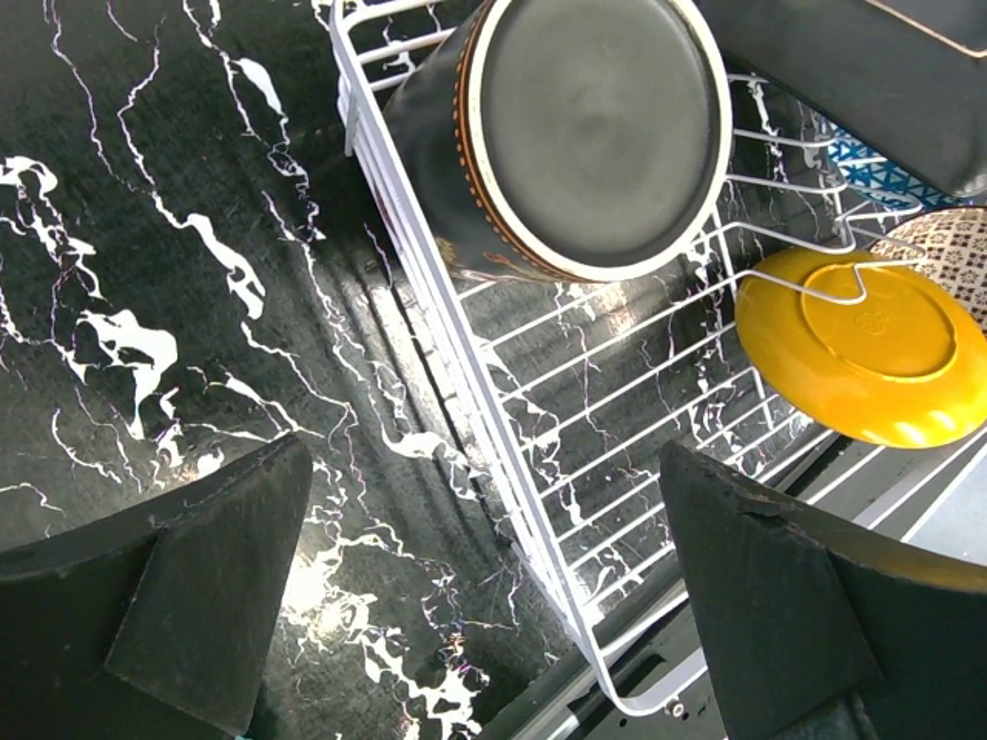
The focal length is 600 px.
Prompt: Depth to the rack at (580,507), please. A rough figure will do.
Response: 37cm

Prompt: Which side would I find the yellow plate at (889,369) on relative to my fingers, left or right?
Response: Right

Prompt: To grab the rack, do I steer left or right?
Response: Right

